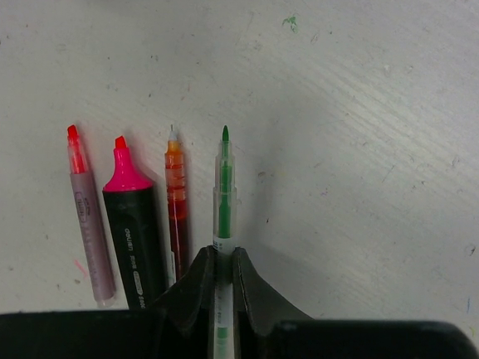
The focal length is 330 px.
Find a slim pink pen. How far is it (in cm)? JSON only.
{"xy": [87, 229], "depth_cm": 18.1}
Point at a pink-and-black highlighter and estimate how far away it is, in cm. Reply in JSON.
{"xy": [130, 237], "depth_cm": 17.0}
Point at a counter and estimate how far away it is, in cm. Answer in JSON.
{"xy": [369, 113], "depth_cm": 14.4}
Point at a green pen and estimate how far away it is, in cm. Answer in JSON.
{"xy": [224, 187], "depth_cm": 14.8}
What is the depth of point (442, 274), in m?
0.152
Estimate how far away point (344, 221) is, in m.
0.157
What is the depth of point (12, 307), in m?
0.220
